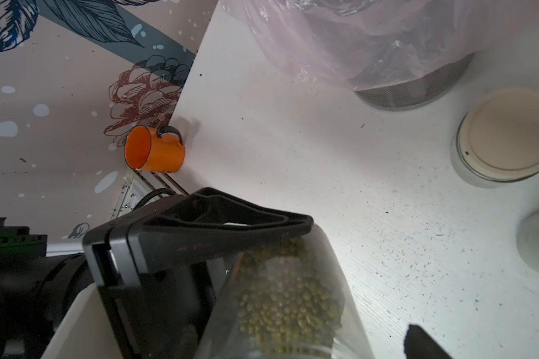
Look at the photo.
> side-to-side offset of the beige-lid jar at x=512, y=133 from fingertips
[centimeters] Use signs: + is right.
+19.6
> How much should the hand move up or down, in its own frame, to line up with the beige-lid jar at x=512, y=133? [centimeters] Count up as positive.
+2.5
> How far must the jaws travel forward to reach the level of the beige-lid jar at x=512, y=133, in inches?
6.9
